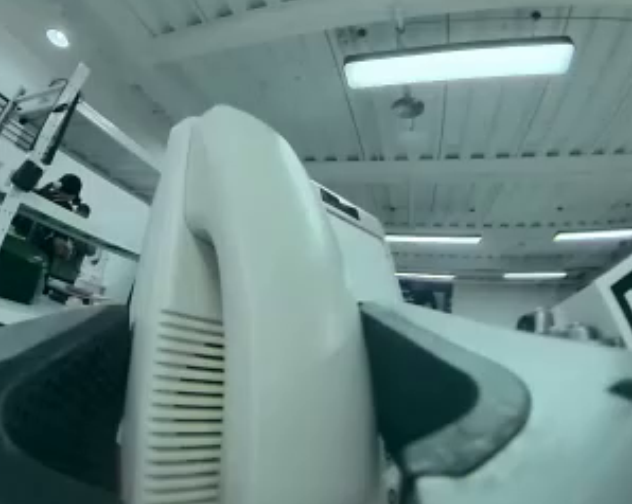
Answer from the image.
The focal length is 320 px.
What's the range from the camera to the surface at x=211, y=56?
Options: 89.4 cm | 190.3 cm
190.3 cm
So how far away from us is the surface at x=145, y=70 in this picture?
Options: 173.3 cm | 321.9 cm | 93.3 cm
173.3 cm
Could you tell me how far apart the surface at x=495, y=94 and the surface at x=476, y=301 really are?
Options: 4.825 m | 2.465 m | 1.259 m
4.825 m
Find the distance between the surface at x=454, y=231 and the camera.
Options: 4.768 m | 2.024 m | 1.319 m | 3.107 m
4.768 m
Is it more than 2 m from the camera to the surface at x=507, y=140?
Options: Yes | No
Yes
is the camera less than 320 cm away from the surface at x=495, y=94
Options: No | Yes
Yes
